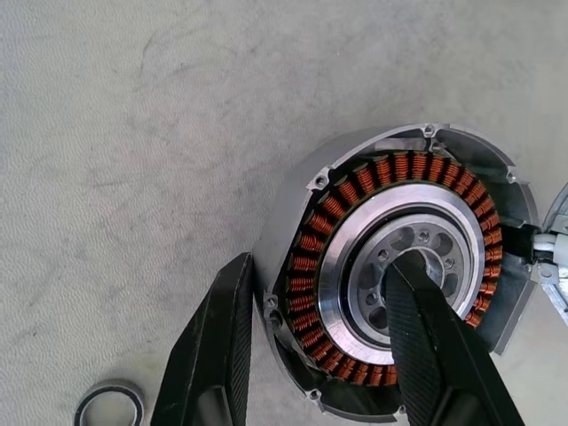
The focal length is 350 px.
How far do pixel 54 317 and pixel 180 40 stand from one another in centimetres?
9.7

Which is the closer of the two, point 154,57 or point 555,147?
point 154,57

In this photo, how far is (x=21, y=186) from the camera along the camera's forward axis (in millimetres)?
103

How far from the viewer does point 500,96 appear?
6.31 inches

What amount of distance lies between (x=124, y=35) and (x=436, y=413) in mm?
132

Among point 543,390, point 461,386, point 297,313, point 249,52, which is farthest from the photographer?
point 543,390

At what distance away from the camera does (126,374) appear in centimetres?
11.1

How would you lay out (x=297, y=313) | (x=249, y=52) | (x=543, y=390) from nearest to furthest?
1. (x=297, y=313)
2. (x=249, y=52)
3. (x=543, y=390)

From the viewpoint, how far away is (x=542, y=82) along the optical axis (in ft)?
0.553

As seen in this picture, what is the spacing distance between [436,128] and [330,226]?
4.3cm

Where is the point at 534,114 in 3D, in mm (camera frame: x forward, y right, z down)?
(166, 122, -47)

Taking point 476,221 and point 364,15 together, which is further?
point 364,15

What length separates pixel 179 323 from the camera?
115 mm

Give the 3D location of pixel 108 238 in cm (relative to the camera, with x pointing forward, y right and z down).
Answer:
(11.0, -5.4, 0.8)

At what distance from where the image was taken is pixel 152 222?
0.113 meters

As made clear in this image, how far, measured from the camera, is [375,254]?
9.8cm

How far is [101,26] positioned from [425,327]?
12.5 cm

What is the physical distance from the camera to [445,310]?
0.071 m

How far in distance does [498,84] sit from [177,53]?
0.466 ft

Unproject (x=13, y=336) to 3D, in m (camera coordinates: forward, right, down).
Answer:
(0.102, -0.078, 0.037)

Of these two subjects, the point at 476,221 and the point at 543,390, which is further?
the point at 543,390

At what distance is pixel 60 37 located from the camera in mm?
107

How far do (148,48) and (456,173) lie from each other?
0.344 feet
